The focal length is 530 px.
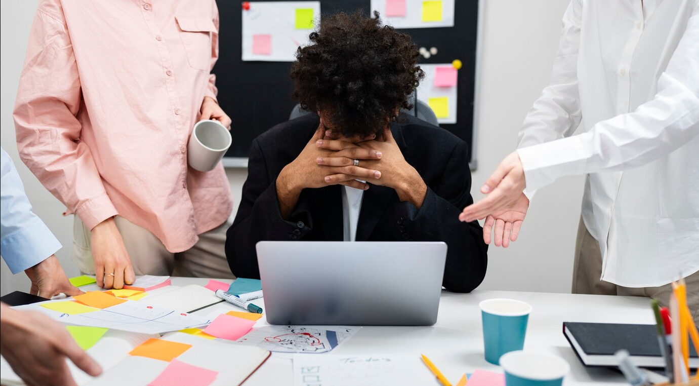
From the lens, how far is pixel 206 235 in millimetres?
1698

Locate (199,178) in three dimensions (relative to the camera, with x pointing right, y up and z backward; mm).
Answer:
(-482, 46, -1685)

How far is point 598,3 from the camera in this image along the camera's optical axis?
1.32 metres

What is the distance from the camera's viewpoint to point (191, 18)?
5.47 ft

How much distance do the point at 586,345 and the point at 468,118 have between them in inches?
67.7

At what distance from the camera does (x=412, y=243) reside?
905 mm

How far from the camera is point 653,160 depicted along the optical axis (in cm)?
107

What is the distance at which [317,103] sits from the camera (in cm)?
125

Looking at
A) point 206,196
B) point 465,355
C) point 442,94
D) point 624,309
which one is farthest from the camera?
point 442,94

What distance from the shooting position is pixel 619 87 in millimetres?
1252

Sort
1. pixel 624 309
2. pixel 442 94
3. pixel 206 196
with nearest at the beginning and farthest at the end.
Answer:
1. pixel 624 309
2. pixel 206 196
3. pixel 442 94

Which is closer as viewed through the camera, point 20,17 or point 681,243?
point 681,243

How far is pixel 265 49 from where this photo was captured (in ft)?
8.14

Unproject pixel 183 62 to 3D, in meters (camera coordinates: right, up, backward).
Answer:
(-0.51, 0.40, -1.61)

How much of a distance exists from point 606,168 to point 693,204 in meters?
0.32

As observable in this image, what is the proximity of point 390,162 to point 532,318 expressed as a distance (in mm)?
460

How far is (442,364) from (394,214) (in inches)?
20.1

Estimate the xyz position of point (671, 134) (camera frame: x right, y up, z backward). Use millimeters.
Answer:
(604, 110, -986)

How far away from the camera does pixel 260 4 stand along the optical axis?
2453 mm

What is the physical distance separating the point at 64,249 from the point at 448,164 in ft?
7.20

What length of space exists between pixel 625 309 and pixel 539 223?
1.40 meters

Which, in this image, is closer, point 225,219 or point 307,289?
point 307,289

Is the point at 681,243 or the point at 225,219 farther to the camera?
the point at 225,219
